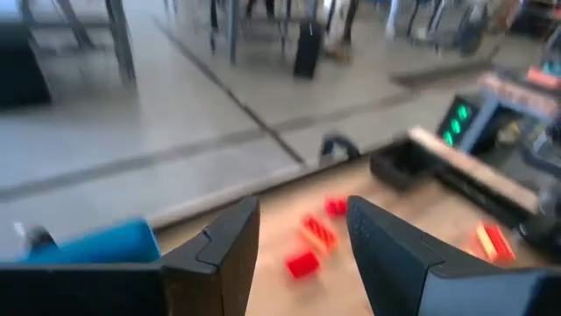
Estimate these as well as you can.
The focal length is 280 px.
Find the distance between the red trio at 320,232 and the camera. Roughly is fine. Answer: 0.5 m
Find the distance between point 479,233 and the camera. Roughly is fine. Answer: 0.5 m
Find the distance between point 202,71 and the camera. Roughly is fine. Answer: 3.3 m
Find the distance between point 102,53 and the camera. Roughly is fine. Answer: 3.0 m
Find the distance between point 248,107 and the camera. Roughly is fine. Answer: 2.7 m
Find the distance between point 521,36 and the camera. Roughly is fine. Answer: 5.2 m
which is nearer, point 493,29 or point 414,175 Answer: point 414,175
